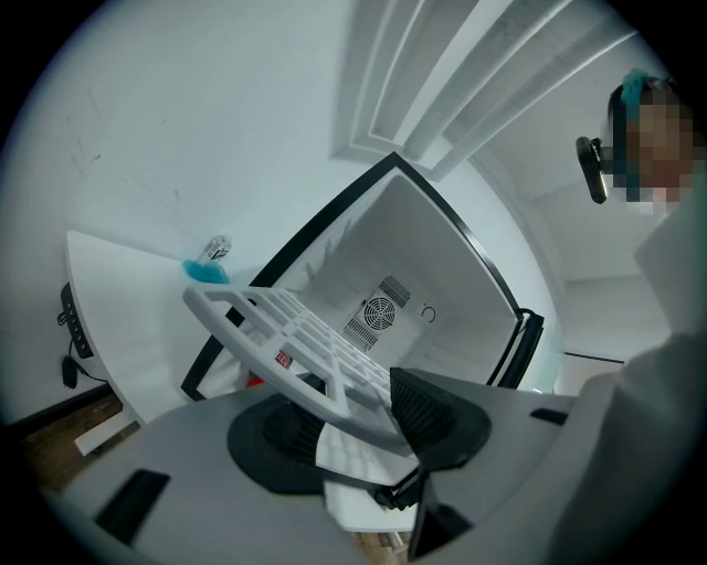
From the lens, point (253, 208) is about 528 millimeters away.
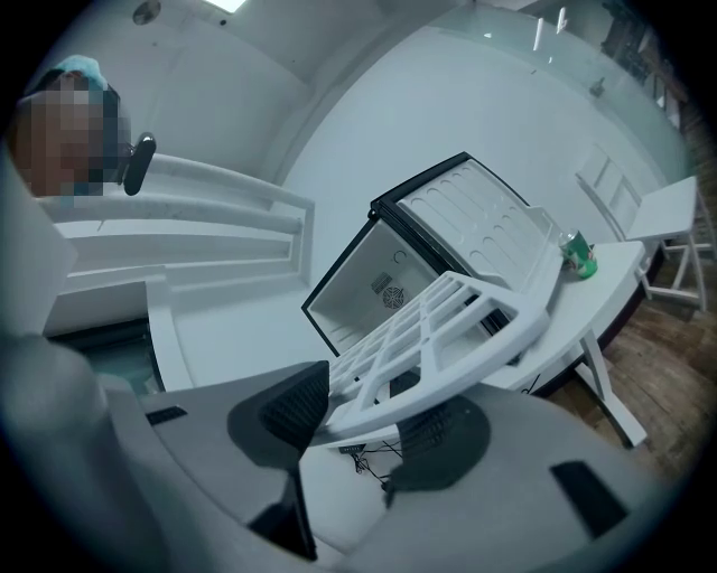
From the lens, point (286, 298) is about 1089 millimeters away.
